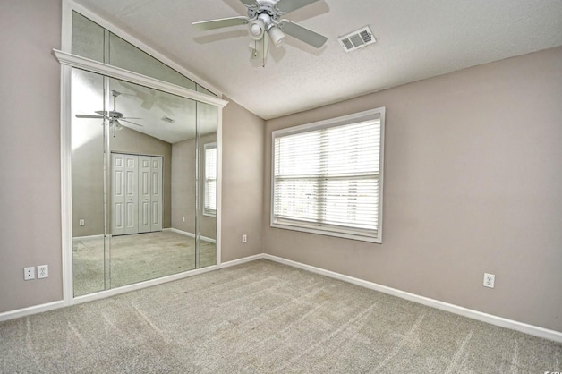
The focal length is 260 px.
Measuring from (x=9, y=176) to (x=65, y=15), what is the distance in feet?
5.65

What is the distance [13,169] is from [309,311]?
319 cm

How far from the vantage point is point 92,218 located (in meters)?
2.94

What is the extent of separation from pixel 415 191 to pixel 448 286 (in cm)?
105

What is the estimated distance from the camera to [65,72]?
2701mm

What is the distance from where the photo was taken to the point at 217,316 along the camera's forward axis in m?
2.58

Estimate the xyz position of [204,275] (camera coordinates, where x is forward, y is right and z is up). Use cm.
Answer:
(378, -111, -127)

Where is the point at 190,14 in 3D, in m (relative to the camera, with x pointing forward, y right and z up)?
(2.62, -0.92, 1.74)

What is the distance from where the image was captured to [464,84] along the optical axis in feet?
8.67

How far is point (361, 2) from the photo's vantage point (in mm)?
2108

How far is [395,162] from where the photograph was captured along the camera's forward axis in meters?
3.11

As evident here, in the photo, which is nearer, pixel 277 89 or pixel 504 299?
pixel 504 299

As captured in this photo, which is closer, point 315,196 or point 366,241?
point 366,241

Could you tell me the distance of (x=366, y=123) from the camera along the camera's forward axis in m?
3.34

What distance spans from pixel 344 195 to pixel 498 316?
196 centimetres

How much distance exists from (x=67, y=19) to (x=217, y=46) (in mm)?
1527

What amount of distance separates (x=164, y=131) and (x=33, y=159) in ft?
4.69

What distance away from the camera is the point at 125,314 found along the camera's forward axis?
260 centimetres

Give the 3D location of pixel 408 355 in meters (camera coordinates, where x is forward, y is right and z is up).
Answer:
(2.02, 0.98, -1.30)

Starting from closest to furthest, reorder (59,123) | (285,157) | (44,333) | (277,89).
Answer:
(44,333) < (59,123) < (277,89) < (285,157)

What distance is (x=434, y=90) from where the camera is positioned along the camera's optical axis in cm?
283

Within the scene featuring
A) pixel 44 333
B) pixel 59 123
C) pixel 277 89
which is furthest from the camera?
pixel 277 89
